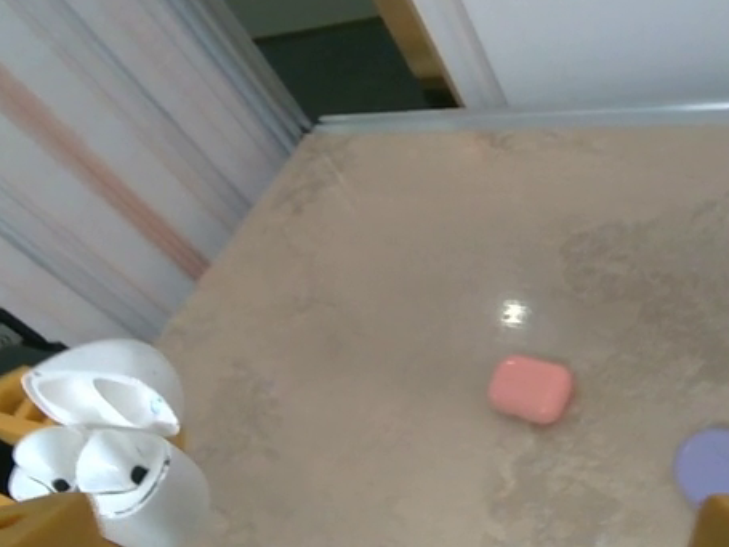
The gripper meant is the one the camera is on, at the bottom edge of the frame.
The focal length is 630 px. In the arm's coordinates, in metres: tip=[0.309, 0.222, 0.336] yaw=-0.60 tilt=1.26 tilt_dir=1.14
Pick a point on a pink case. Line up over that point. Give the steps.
Pink case: at (531, 390)
Where the gripper would land: below the image
Error right in the image ≈ -0.048 m
Error up in the image ≈ 0.221 m
Image right, in the arm's axes = (cos(yaw), sin(yaw)) = (cos(-0.60), sin(-0.60)) = (0.825, -0.565)
Image up, in the arm's axes = (-sin(yaw), cos(yaw)) = (0.565, 0.825)
Move = error right × image right + error up × image up = -0.048 × (0.825, -0.565) + 0.221 × (0.565, 0.825) = (0.085, 0.209) m
Target = tip + move = (0.309, 0.222) + (0.085, 0.209) = (0.394, 0.431) m
Distance to move = √(0.085² + 0.209²) = 0.226 m
Lined up before the move (within 0.02 m)? 0.226 ≥ 0.02, so no
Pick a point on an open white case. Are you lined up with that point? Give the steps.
Open white case: at (106, 469)
Where the gripper would land: below the image
Error right in the image ≈ -0.069 m
Error up in the image ≈ 0.027 m
Image right, in the arm's axes = (cos(yaw), sin(yaw)) = (cos(-0.60), sin(-0.60)) = (0.825, -0.565)
Image up, in the arm's axes = (-sin(yaw), cos(yaw)) = (0.565, 0.825)
Move = error right × image right + error up × image up = -0.069 × (0.825, -0.565) + 0.027 × (0.565, 0.825) = (-0.042, 0.061) m
Target = tip + move = (0.309, 0.222) + (-0.042, 0.061) = (0.267, 0.283) m
Distance to move = √((-0.042)² + 0.061²) = 0.074 m
Lined up (within 0.02 m)? 0.074 ≥ 0.02, so no
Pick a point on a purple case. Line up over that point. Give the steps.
Purple case: at (721, 464)
Where the gripper would land: below the image
Error right in the image ≈ 0.052 m
Error up in the image ≈ 0.140 m
Image right, in the arm's axes = (cos(yaw), sin(yaw)) = (cos(-0.60), sin(-0.60)) = (0.825, -0.565)
Image up, in the arm's axes = (-sin(yaw), cos(yaw)) = (0.565, 0.825)
Move = error right × image right + error up × image up = 0.052 × (0.825, -0.565) + 0.140 × (0.565, 0.825) = (0.122, 0.086) m
Target = tip + move = (0.309, 0.222) + (0.122, 0.086) = (0.431, 0.308) m
Distance to move = √(0.122² + 0.086²) = 0.149 m
Lined up before the move (within 0.02 m)? 0.149 ≥ 0.02, so no
